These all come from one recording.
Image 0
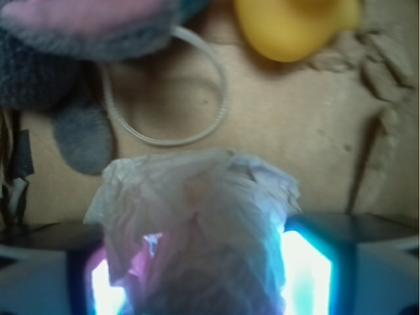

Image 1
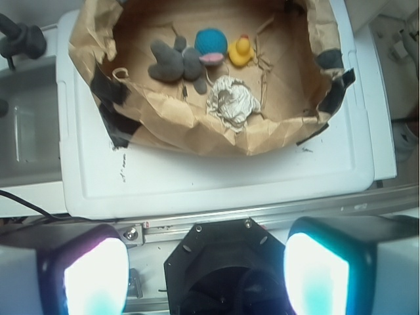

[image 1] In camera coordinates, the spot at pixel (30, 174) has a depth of eleven inches.
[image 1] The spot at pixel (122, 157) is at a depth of eleven inches.
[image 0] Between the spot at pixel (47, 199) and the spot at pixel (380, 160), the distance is four inches.
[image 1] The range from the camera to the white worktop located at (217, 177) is eleven inches.
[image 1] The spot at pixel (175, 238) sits ten inches from the camera.
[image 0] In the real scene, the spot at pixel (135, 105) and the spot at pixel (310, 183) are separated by two inches, point to point.
